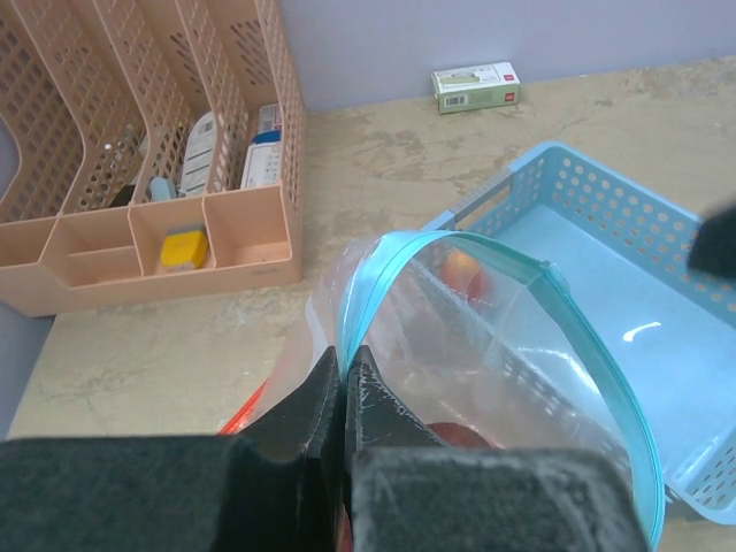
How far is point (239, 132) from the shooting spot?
1.974ft

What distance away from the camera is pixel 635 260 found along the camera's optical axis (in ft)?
1.478

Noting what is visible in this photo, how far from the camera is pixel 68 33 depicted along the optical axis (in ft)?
1.725

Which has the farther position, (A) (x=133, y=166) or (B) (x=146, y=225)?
(A) (x=133, y=166)

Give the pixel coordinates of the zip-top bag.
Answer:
(506, 339)

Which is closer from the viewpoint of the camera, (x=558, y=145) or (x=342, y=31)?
(x=558, y=145)

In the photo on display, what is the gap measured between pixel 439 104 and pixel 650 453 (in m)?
0.535

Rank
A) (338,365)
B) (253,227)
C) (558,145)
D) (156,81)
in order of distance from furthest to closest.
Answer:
(156,81)
(253,227)
(558,145)
(338,365)

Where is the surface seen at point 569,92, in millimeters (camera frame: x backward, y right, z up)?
(-629, 278, 266)

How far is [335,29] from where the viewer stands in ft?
1.930

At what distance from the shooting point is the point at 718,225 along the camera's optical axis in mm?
82

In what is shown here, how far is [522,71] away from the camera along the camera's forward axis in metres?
0.646

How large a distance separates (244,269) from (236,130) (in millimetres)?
226

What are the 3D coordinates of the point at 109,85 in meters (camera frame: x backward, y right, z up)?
(-0.593, -0.354, 0.260)

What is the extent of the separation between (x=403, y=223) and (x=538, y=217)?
0.152 meters

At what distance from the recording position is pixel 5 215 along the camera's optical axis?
492 millimetres

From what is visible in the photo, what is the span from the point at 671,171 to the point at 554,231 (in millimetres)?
175

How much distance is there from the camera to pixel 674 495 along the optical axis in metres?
0.271
